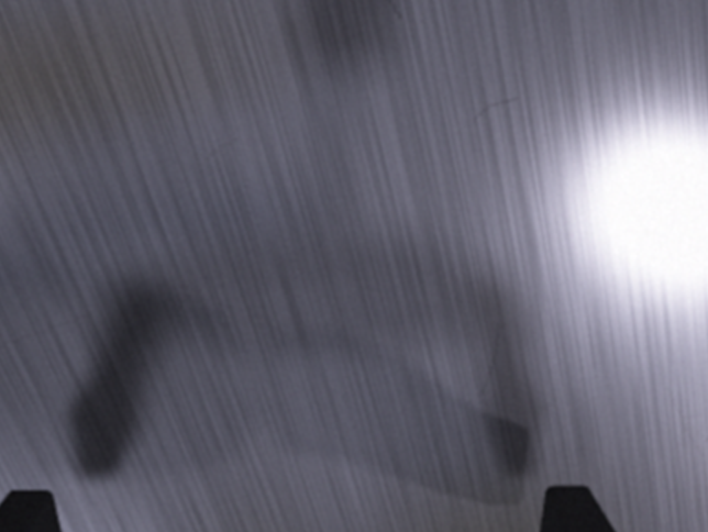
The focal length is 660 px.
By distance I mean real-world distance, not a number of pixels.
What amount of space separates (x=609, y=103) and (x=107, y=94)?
0.097 m

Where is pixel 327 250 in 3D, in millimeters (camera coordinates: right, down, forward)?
(-6, -3, 139)

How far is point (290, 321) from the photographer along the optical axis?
0.144m

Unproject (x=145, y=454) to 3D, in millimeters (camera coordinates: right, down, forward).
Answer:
(-49, 44, 155)

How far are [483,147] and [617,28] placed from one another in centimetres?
3.2

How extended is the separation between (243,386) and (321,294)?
0.029 metres

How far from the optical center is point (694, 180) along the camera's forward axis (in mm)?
135

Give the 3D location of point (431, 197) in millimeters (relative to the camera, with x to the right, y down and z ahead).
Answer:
(16, -14, 135)

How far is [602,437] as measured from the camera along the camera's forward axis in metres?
0.156

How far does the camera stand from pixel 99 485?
158mm

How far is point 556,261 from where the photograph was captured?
14.1 centimetres

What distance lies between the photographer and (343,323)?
14.5 cm

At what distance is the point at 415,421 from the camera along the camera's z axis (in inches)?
6.03

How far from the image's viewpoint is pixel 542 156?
0.436ft

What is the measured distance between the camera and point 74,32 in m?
0.124
